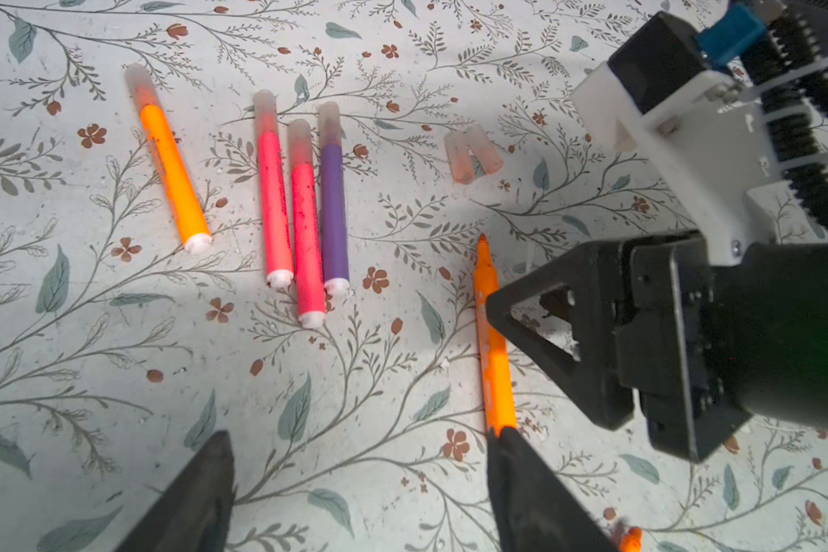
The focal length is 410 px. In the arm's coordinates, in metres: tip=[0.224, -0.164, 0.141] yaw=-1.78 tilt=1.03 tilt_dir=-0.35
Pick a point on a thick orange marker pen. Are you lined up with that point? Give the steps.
Thick orange marker pen: at (163, 147)
Spot straight below the gripper: (299, 471)
Error right in the image ≈ -0.096 m
Error up in the image ≈ 0.159 m
Image right, in the arm's axes = (cos(yaw), sin(yaw)) = (cos(-1.78), sin(-1.78)) = (-0.208, -0.978)
Image up, in the arm's axes = (-sin(yaw), cos(yaw)) = (0.978, -0.208)
Move = error right * image right + error up * image up = -0.096 * (-0.208, -0.978) + 0.159 * (0.978, -0.208) = (0.175, 0.061) m
Target = tip + move = (0.224, -0.164) + (0.175, 0.061) = (0.399, -0.103) m
Distance to move = sqrt(0.175^2 + 0.061^2) = 0.185 m
Lined up (within 0.02 m)? 0.185 >= 0.02, so no
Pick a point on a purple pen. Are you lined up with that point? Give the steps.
Purple pen: at (335, 260)
Spot straight below the gripper: (299, 471)
Error right in the image ≈ 0.011 m
Error up in the image ≈ 0.102 m
Image right, in the arm's axes = (cos(yaw), sin(yaw)) = (cos(-1.78), sin(-1.78)) = (-0.208, -0.978)
Image up, in the arm's axes = (-sin(yaw), cos(yaw)) = (0.978, -0.208)
Move = error right * image right + error up * image up = 0.011 * (-0.208, -0.978) + 0.102 * (0.978, -0.208) = (0.097, -0.032) m
Target = tip + move = (0.224, -0.164) + (0.097, -0.032) = (0.321, -0.196) m
Distance to move = sqrt(0.097^2 + (-0.032)^2) = 0.102 m
Lined up (within 0.02 m)? 0.102 >= 0.02, so no
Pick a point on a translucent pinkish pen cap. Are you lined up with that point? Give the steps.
Translucent pinkish pen cap: at (298, 129)
Spot straight below the gripper: (299, 471)
Error right in the image ≈ -0.016 m
Error up in the image ≈ 0.192 m
Image right, in the arm's axes = (cos(yaw), sin(yaw)) = (cos(-1.78), sin(-1.78)) = (-0.208, -0.978)
Image up, in the arm's axes = (-sin(yaw), cos(yaw)) = (0.978, -0.208)
Move = error right * image right + error up * image up = -0.016 * (-0.208, -0.978) + 0.192 * (0.978, -0.208) = (0.191, -0.024) m
Target = tip + move = (0.224, -0.164) + (0.191, -0.024) = (0.415, -0.188) m
Distance to move = sqrt(0.191^2 + (-0.024)^2) = 0.193 m
Lined up (within 0.02 m)? 0.193 >= 0.02, so no
